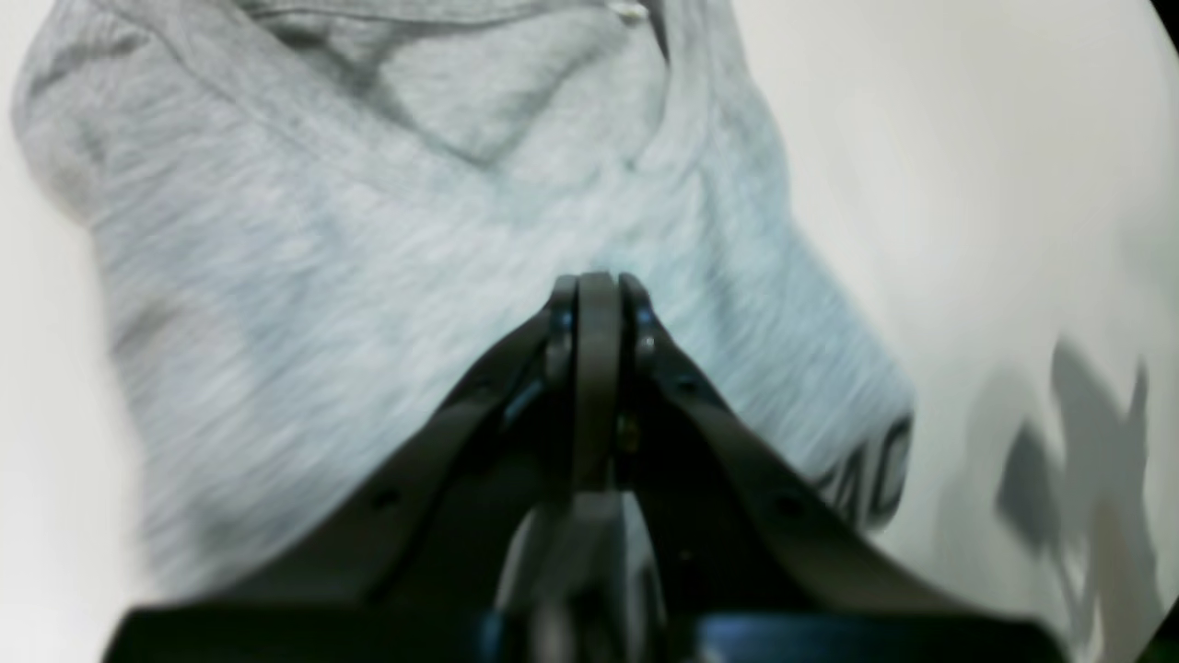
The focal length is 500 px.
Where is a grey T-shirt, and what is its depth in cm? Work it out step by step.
Pixel: (342, 167)
Opposite edges: (105, 298), (796, 230)
Span in the image = √((796 − 105)² + (298 − 230)²) = 694 px
Actual span ≈ 24.7 cm
Distance from the camera = focal length × actual span / span in the image = 500 × 24.7 / 694 = 17.8 cm
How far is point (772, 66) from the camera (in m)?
0.238
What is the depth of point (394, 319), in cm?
16.6
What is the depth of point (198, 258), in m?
0.153
